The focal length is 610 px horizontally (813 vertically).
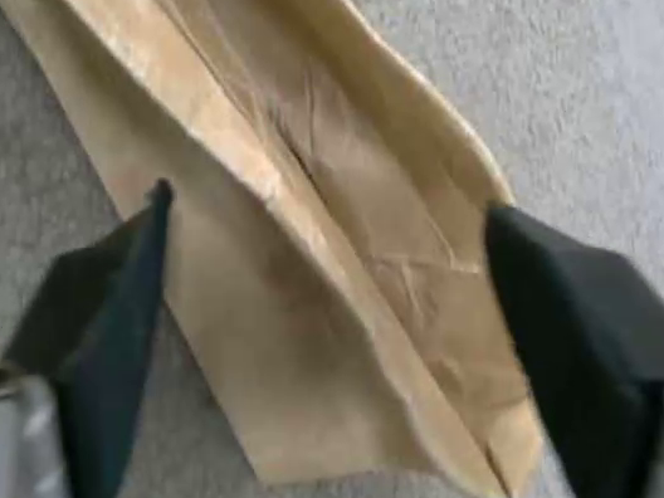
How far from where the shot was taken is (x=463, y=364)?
14.7cm

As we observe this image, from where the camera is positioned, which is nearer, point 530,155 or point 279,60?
point 279,60

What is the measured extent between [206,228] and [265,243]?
13 mm

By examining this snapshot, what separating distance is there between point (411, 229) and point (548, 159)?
114 millimetres

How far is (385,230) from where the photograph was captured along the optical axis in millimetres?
147

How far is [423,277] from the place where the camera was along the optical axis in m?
0.147

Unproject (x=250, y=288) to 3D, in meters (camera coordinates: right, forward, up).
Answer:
(-0.018, 0.138, -0.007)

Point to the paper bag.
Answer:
(272, 184)

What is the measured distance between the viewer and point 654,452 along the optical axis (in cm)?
8.5

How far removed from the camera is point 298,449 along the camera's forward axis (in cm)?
14.9

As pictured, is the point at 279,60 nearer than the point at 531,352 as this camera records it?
No

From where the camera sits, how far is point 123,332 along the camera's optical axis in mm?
90

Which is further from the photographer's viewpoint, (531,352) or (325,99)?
(325,99)

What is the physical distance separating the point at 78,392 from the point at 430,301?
9.0cm

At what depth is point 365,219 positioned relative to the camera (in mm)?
146

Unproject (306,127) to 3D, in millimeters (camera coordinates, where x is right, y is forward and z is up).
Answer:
(-6, 145, 21)

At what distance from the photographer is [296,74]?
0.470ft
